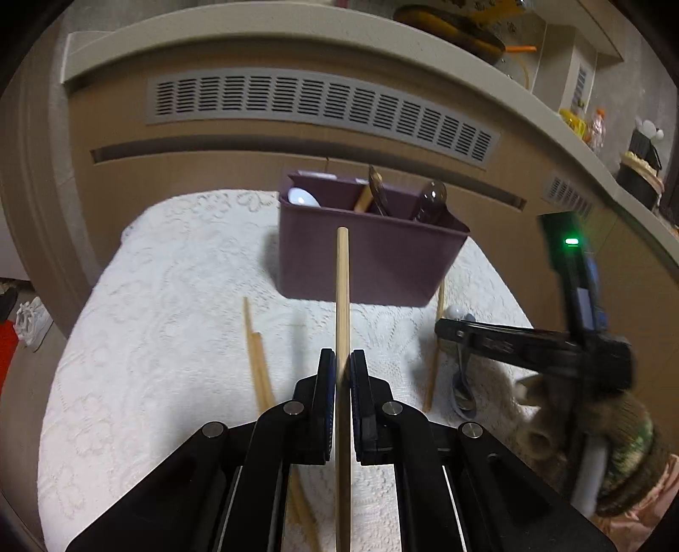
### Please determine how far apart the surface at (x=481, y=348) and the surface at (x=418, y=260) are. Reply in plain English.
It's about 120 mm.

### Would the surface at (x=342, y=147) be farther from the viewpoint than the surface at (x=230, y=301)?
Yes

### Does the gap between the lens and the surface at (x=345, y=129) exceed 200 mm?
Yes

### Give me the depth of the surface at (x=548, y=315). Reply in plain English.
It's roughly 718 mm from the lens.

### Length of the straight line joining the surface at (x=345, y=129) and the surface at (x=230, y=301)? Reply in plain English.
285 mm or so.

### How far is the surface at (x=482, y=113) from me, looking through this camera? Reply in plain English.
The depth is 317 mm.

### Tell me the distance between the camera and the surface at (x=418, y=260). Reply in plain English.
Close to 243 mm.

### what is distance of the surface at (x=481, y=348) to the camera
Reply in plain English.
The surface at (x=481, y=348) sits about 142 mm away.

